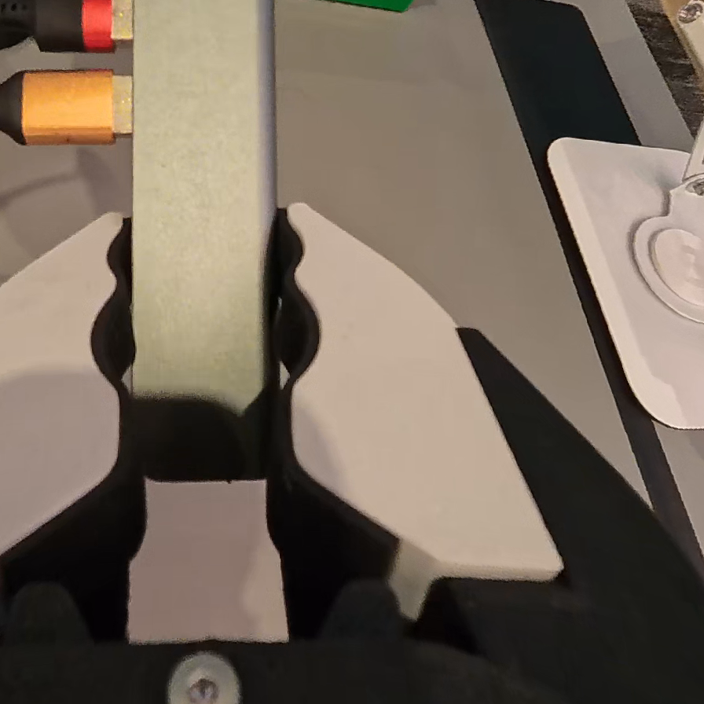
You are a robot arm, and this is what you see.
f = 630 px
From this vantage point, how far off is the grey hub near 200,87? [inches]
4.3 inches

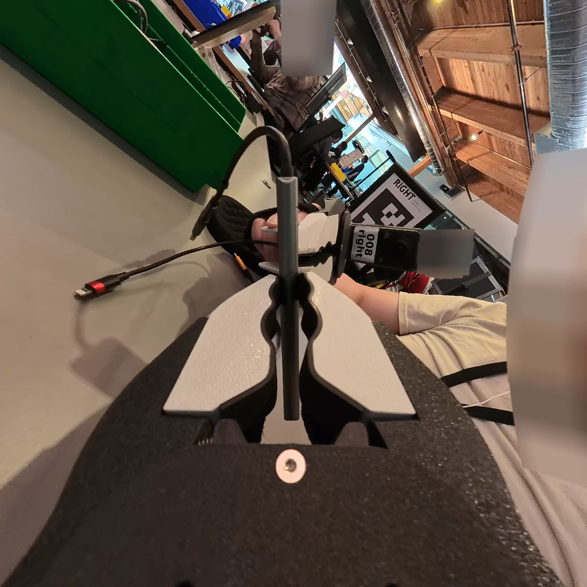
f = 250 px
From this vantage point, how far off is the green bin near 127,79? [inches]
9.8 inches

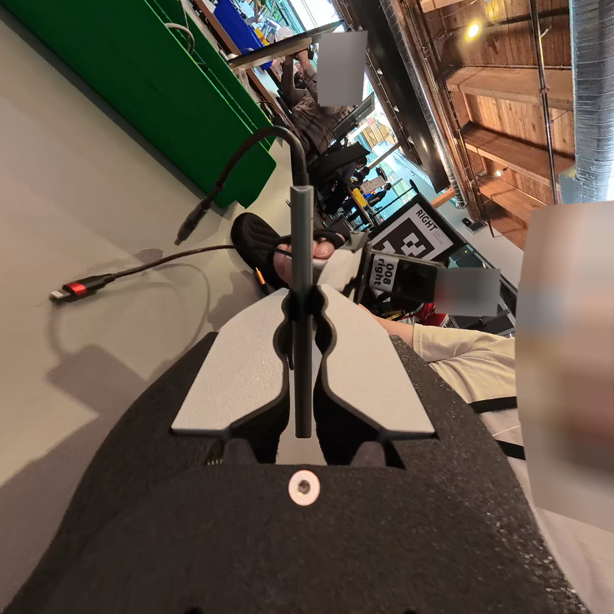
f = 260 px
From this vantage point, how far off is the loose red-collared connector near 78,288? [inches]
5.9 inches

